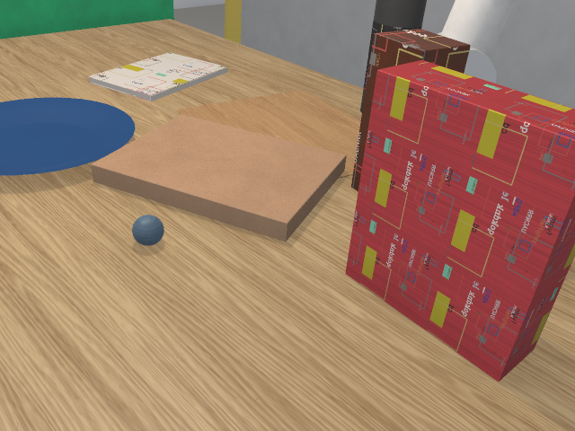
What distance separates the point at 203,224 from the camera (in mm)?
587

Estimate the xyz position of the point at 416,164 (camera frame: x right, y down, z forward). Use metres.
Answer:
(0.101, -0.040, 0.418)

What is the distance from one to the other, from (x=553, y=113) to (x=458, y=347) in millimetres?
201

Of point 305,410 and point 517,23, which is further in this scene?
point 517,23

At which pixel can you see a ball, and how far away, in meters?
(147, 230), 0.526 meters

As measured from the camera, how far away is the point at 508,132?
1.155 feet

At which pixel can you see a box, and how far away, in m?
[465,209], 0.396 m

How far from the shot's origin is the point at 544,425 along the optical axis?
1.283 ft

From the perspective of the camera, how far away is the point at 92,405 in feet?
1.25

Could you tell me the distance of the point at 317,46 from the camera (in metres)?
1.41

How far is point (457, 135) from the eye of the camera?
382 millimetres

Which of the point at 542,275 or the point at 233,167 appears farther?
the point at 233,167

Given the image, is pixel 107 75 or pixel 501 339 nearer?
pixel 501 339

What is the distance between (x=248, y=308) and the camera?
0.48m

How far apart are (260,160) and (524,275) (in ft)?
1.23

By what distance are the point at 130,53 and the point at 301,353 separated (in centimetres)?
88.1

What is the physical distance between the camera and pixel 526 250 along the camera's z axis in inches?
14.48

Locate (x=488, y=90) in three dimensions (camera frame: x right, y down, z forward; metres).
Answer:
(0.148, -0.092, 0.393)

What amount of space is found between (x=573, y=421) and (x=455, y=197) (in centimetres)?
18.7
